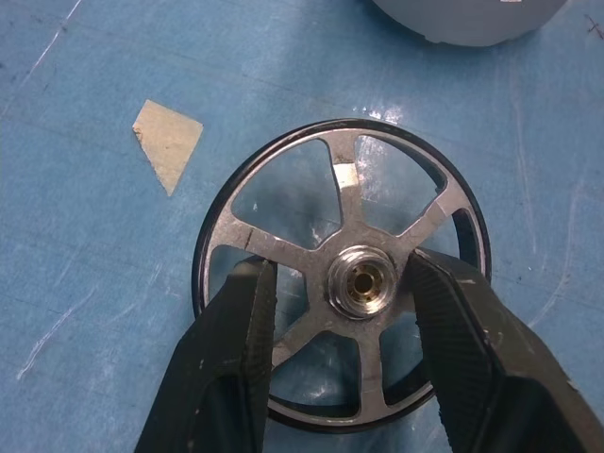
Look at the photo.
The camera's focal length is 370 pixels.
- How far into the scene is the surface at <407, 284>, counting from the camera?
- Looks like 4.0 inches.
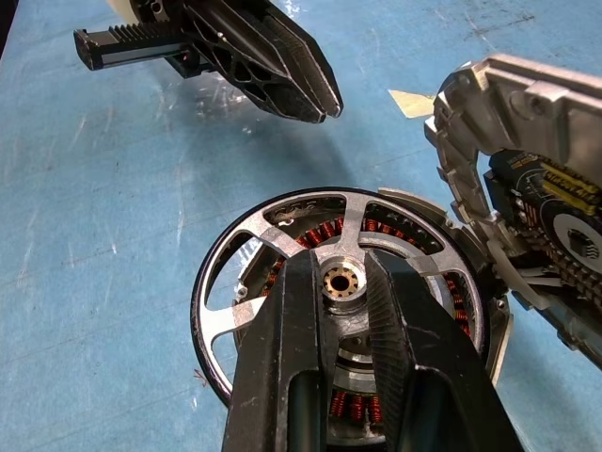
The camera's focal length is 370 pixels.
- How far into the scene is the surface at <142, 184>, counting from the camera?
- Looks like 8.1 inches.
